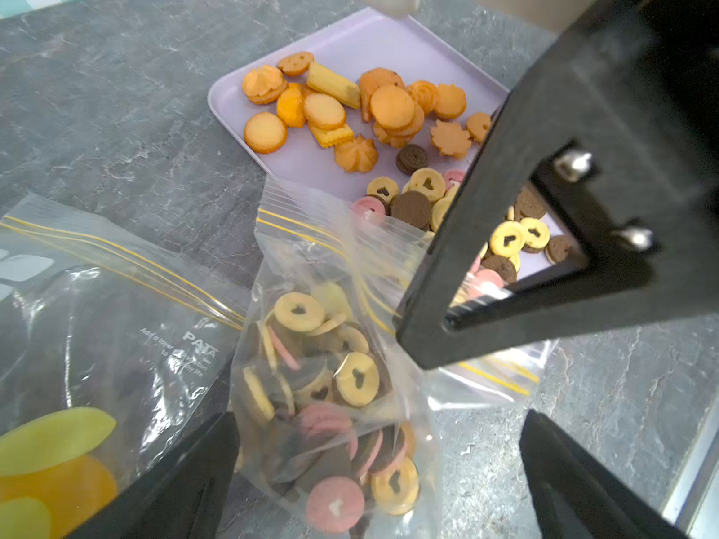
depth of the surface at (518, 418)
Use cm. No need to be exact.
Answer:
21 cm
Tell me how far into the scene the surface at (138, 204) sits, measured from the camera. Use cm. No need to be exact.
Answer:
23 cm
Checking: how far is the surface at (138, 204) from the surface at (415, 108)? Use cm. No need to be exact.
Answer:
23 cm
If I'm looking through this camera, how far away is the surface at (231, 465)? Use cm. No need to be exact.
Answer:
10 cm
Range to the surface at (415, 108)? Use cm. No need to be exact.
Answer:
26 cm
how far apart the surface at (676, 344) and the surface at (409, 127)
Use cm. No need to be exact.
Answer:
29 cm
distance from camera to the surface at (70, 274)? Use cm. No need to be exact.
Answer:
21 cm
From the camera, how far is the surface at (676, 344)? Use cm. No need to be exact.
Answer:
24 cm
